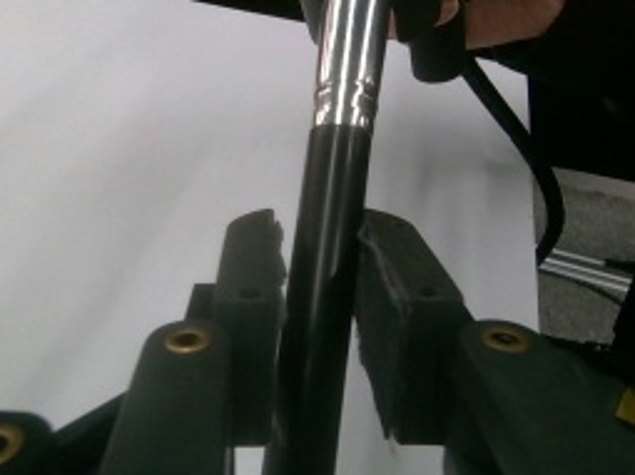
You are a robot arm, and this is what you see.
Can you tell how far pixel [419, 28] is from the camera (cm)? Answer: Estimated at 10.2 cm.
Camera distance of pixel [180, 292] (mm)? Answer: Depth: 243 mm.
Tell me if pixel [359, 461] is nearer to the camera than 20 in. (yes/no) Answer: Yes.
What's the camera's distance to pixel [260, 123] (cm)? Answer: 35.9 cm, roughly.
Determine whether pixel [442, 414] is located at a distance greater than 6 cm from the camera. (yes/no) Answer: Yes.
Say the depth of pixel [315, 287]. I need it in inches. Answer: Roughly 3.6 in from the viewpoint.
